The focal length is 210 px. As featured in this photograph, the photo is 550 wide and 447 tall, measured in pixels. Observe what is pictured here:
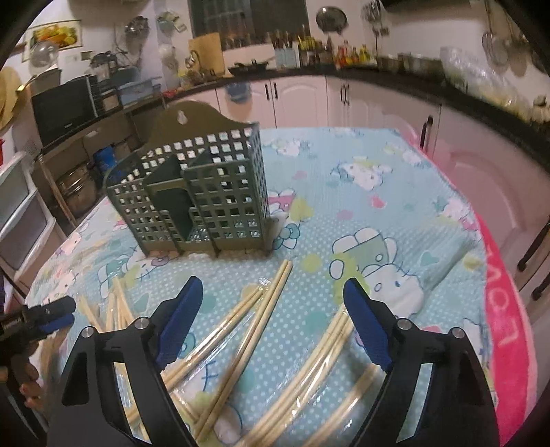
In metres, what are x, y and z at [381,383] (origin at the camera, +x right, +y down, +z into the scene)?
(0.080, 0.116, 0.108)

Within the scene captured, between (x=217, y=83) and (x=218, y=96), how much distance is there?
4.20 inches

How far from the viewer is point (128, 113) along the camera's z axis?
1.26m

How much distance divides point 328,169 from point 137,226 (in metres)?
0.31

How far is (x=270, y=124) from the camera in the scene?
1.49 m

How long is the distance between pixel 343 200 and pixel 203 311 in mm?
219

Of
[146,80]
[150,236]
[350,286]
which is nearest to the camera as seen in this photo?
[350,286]

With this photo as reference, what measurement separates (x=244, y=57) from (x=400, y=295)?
216.6cm

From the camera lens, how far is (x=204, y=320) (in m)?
0.17

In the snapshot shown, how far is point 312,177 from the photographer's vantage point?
12.93 inches

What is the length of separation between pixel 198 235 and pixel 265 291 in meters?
0.10

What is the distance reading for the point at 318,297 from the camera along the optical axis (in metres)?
0.18

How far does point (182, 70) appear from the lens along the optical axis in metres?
1.52

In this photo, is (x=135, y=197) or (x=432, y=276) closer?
(x=432, y=276)

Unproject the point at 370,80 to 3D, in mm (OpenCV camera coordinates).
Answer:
(385, -578, 630)

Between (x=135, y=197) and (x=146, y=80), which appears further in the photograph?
(x=146, y=80)

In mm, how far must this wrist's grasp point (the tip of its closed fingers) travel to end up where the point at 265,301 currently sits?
59

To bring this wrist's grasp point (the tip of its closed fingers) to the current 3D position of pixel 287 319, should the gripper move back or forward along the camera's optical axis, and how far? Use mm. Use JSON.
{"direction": "forward", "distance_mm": 36}

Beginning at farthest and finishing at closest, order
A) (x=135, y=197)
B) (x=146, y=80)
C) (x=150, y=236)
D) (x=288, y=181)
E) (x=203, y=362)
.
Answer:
(x=146, y=80), (x=288, y=181), (x=150, y=236), (x=135, y=197), (x=203, y=362)

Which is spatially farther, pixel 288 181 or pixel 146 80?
pixel 146 80

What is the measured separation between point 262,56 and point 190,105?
195.6cm

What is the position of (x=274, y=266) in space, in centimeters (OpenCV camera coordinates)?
(0.1, 4.1, 20.8)

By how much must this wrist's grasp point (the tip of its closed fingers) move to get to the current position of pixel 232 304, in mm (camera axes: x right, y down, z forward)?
(-38, 35, 53)

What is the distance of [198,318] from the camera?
0.17 metres

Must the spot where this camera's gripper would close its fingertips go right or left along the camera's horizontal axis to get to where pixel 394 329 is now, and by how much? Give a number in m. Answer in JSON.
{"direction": "right", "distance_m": 0.047}

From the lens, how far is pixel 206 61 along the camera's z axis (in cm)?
146.3

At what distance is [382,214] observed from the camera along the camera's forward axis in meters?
0.24
